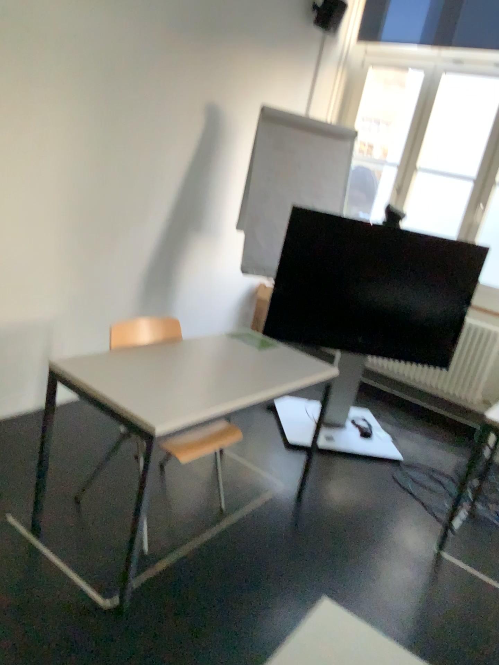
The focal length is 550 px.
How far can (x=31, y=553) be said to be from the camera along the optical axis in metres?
2.06

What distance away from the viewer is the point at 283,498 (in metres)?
2.75

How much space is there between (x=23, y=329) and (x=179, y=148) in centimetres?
145

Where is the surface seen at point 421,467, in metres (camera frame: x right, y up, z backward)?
(1.06, -0.88, -3.40)

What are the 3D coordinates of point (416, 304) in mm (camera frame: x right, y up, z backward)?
(1068, 136, -3523)

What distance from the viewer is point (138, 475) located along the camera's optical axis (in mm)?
2094

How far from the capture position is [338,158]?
378 cm

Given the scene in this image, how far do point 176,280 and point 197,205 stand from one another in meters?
0.54

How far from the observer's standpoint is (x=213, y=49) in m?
3.41

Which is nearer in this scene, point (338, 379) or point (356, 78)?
point (338, 379)

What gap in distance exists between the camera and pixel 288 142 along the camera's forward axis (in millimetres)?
3668

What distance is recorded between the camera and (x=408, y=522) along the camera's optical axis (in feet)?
9.16

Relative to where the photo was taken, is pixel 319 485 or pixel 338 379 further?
pixel 338 379

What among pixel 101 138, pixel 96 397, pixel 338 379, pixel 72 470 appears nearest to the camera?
pixel 96 397

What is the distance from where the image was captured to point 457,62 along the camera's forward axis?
4.19 metres

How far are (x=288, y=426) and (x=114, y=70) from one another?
2268 mm

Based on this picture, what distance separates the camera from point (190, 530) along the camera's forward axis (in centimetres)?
237

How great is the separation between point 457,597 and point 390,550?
1.08 feet

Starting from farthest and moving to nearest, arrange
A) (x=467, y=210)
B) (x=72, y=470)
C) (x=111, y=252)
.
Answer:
(x=467, y=210) > (x=111, y=252) > (x=72, y=470)

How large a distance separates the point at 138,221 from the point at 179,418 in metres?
1.88

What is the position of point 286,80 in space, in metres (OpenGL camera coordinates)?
(0.28, 1.82, -4.09)

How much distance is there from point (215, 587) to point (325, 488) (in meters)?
1.02

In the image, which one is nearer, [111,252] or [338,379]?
[111,252]
